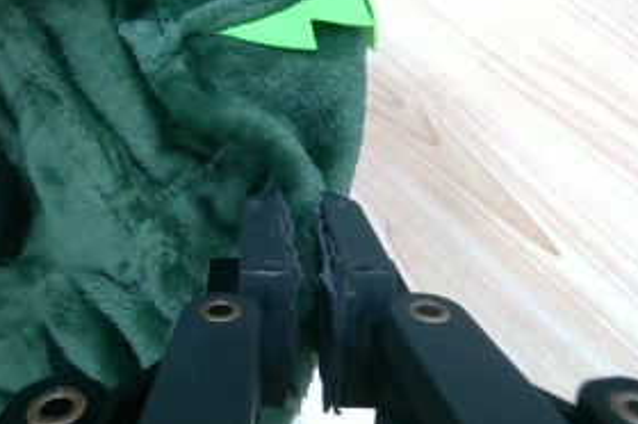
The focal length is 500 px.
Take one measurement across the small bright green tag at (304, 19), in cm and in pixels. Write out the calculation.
Actual span ≈ 2.8 cm
Endpoints: (251, 22), (374, 17)
Span in the image = √((374 − 251)² + (22 − 17)²) = 123 px
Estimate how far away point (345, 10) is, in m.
0.107
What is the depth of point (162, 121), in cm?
11.7
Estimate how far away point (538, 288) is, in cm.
20.7
